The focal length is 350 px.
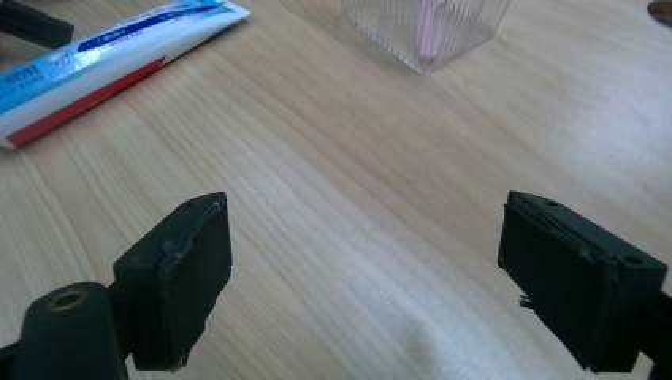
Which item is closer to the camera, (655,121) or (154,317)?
(154,317)

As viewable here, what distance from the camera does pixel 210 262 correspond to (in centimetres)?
8.0

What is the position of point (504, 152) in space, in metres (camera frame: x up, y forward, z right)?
(0.022, 0.205, 0.101)

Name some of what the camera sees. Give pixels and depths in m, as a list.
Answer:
- tube (103, 59): 0.224 m
- cup (428, 27): 0.218 m

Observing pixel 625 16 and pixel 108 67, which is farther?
pixel 625 16

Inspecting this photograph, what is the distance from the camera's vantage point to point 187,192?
0.198 meters

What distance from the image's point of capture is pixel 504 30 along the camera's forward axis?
267 mm

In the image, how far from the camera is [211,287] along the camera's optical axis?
0.081m

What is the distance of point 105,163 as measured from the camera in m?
0.211

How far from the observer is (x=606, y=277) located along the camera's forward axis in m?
0.060

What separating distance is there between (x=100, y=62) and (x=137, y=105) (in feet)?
0.107

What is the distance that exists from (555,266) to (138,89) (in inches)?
10.63

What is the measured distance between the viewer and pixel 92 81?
0.730 ft

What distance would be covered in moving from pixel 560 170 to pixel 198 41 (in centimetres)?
26.3

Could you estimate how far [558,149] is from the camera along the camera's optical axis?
0.675 ft

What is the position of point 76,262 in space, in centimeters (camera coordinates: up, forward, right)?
(-3.8, 17.8, -13.5)

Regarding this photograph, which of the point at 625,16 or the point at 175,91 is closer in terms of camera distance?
the point at 175,91
